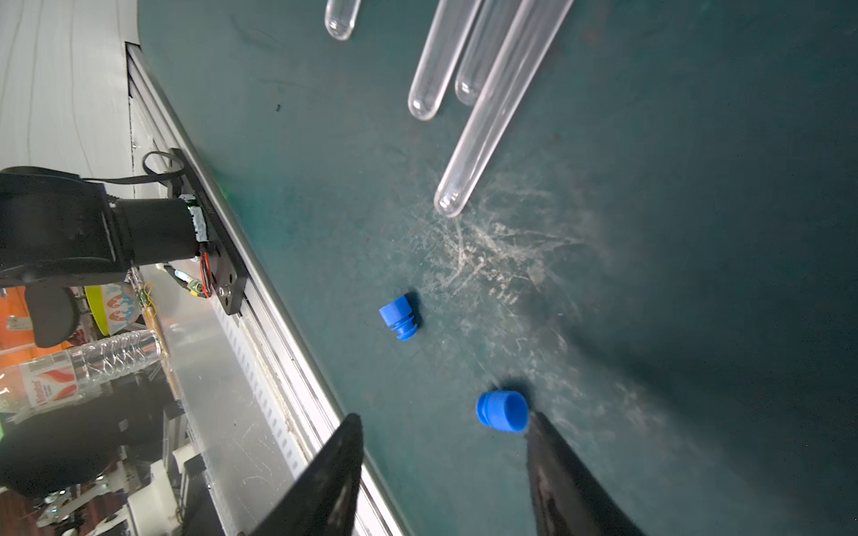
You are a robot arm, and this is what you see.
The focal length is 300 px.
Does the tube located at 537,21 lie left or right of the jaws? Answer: right
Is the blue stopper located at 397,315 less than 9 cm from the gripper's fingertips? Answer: Yes.
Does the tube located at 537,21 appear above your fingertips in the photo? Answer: Yes.
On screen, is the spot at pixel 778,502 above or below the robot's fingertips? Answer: Below.
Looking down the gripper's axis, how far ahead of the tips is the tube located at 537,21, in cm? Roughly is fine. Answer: 7
